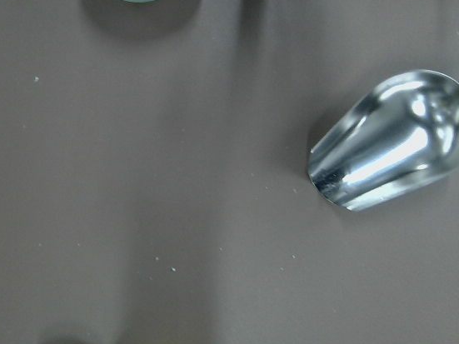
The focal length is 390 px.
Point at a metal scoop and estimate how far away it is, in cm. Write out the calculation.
Position in the image: (384, 142)
Endpoints: (368, 92), (408, 192)
Apparent span = √((408 − 368)² + (192 − 92)²) = 108 px
True span ≈ 9.7 cm
Distance = focal length × true span ÷ apparent span = 390 × 9.7 ÷ 108 = 35.0 cm
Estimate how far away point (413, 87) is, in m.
0.348
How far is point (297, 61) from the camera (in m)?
0.393
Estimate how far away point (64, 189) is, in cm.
40.6
